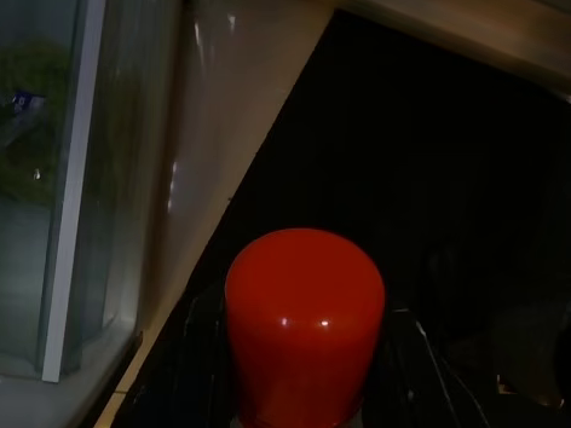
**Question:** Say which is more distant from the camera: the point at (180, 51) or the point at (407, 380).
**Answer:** The point at (180, 51).

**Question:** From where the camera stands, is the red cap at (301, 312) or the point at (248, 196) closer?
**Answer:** The red cap at (301, 312).

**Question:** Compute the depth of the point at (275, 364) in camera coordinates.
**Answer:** About 0.071 m.

